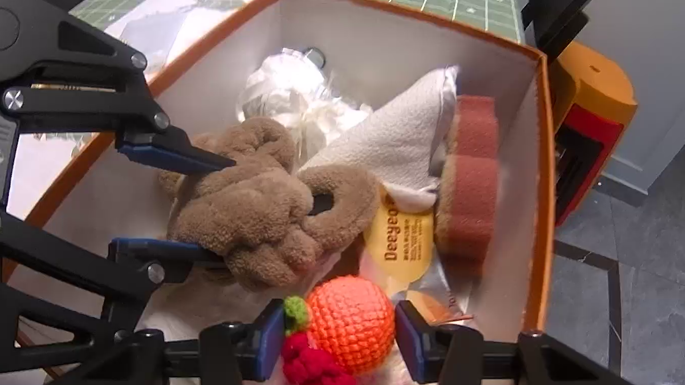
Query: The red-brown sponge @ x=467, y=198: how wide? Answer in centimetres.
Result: 3.2 cm
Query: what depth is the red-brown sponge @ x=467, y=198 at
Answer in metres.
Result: 0.204 m
